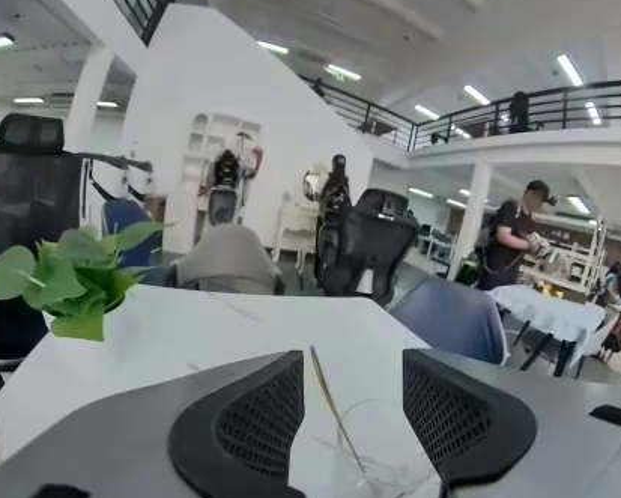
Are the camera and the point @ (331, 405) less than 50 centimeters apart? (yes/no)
yes
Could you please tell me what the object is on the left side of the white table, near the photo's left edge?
A green leafy plant
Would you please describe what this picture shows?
A gripper with two black jaws reaches over a white table toward a clear glass holding a thin golden stick-like object, in a large bright room with several chairs, a balcony and a person standing on the right.
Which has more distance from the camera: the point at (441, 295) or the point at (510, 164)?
the point at (510, 164)
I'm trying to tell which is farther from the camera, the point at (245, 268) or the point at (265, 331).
the point at (245, 268)
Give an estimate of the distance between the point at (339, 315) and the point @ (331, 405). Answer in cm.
27.5 centimeters
